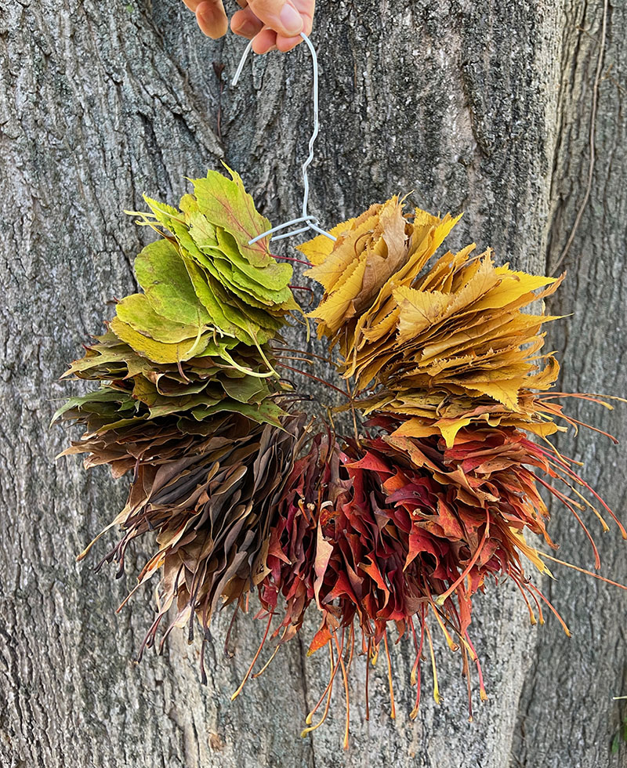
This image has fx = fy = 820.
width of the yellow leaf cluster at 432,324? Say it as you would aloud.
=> Eleven centimetres.
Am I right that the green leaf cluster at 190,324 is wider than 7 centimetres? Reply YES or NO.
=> YES.
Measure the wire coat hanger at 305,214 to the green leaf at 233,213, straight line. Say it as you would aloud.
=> Four centimetres.
